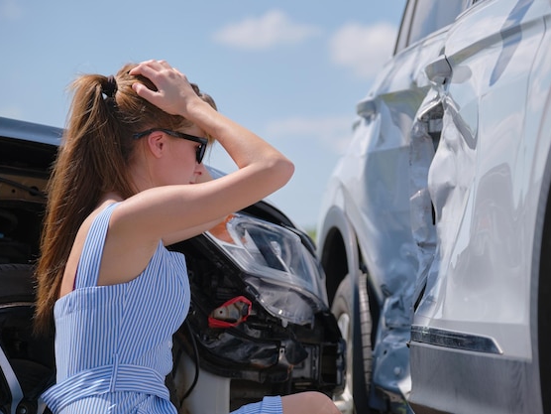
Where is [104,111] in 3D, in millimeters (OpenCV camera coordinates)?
(-500, -278, 2463)

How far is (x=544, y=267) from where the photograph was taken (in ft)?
6.86

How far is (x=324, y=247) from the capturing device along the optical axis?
4825 millimetres

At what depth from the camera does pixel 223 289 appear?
3074mm

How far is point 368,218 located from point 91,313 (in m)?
2.04

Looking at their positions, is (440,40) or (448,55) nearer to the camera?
(448,55)

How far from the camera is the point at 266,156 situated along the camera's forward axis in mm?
2320

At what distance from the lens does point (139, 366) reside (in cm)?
221

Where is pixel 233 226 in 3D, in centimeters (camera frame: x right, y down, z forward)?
(-16, 7, 318)

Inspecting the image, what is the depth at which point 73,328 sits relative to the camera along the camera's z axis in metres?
2.21

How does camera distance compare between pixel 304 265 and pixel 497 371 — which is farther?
pixel 304 265

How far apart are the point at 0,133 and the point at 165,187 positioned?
0.74 metres

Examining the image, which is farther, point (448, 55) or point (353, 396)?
point (353, 396)

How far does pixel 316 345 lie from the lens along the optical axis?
11.1 feet

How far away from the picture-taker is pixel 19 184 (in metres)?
2.78

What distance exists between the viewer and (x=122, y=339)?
220 cm

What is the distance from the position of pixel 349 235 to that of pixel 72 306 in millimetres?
2190

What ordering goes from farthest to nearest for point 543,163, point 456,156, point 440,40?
point 440,40, point 456,156, point 543,163

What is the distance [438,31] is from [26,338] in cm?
203

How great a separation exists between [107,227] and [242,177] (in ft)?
1.24

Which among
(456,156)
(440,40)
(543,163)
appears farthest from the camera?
(440,40)

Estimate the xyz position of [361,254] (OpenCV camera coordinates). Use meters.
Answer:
(0.42, 0.23, 4.16)

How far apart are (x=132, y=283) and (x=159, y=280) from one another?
87 mm
